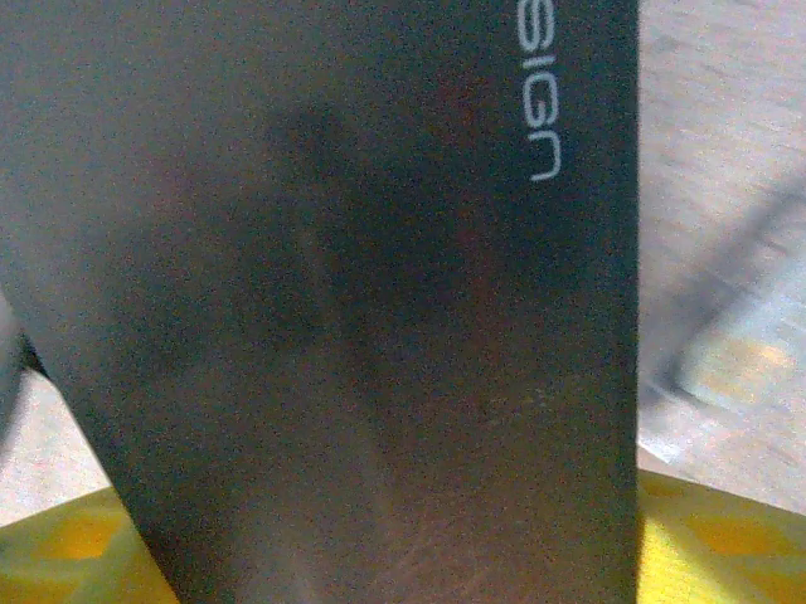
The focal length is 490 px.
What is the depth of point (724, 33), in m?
0.175
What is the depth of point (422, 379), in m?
0.058
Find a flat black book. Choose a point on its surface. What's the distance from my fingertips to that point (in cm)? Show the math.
Where the fingertips would meet: at (412, 490), depth ≈ 9.3 cm
Flat black book: at (328, 315), depth ≈ 5.4 cm
Forward = object depth − fingertip depth = 5.4 − 9.3 = -3.9 cm
Right of the fingertips ≈ -1.0 cm
Down from the fingertips ≈ -3.4 cm
Total distance = √(forward² + right² + down²) = √((-3.9)² + (-1.0)² + (-3.4)²) = 5.3 cm
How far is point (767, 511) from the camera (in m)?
0.069
